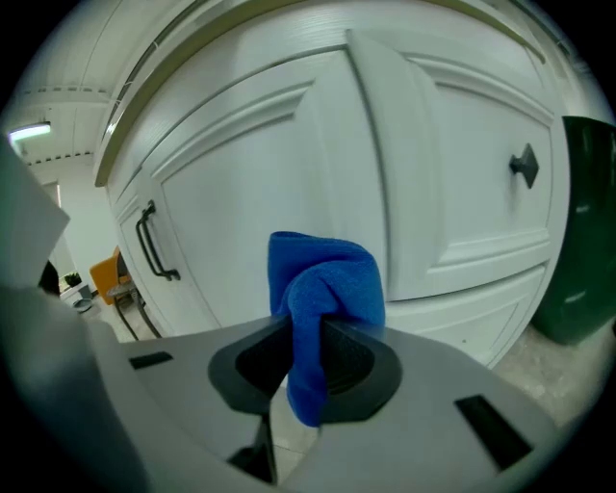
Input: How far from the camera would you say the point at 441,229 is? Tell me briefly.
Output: 8.8 cm from the camera.
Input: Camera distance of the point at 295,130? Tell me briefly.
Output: Roughly 8.6 cm from the viewpoint.
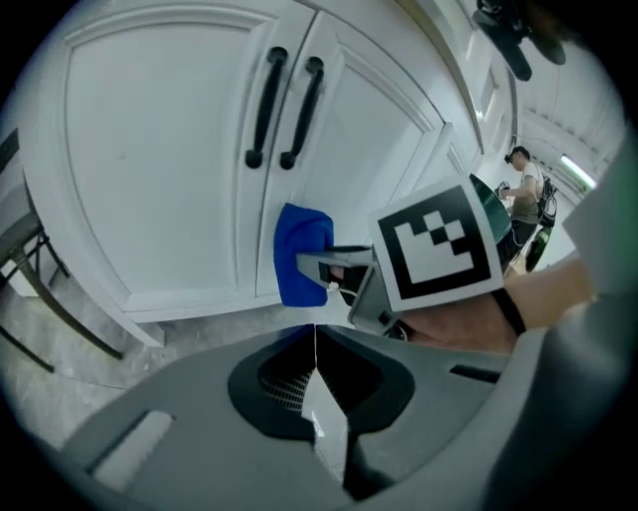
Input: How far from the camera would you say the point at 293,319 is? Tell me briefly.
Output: 50.6 cm from the camera.
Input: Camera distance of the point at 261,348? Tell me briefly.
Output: Roughly 7.0 cm from the viewpoint.
